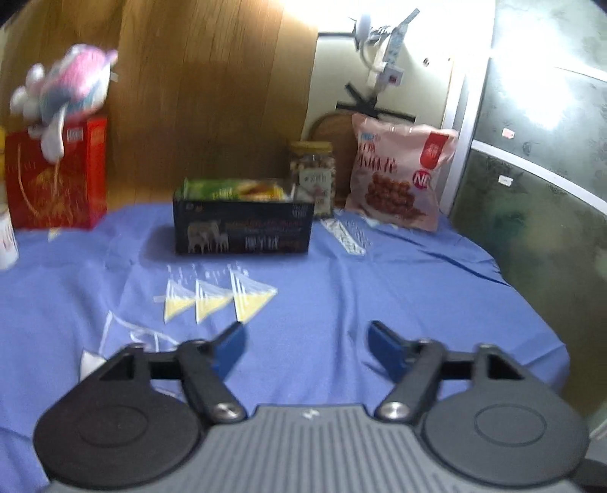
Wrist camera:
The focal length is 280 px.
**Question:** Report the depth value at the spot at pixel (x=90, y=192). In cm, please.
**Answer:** 36.4 cm

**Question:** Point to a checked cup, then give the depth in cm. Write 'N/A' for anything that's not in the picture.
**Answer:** N/A

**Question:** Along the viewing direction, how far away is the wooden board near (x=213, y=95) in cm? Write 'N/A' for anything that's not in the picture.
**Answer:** 45.4 cm

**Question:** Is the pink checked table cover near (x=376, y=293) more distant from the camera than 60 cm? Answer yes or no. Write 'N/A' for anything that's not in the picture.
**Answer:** N/A

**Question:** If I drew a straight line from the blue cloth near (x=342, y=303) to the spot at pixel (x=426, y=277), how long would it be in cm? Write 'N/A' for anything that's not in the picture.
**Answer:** 17.8 cm

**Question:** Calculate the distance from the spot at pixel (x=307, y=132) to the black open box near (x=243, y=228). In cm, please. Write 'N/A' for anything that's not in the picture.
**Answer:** 31.3 cm

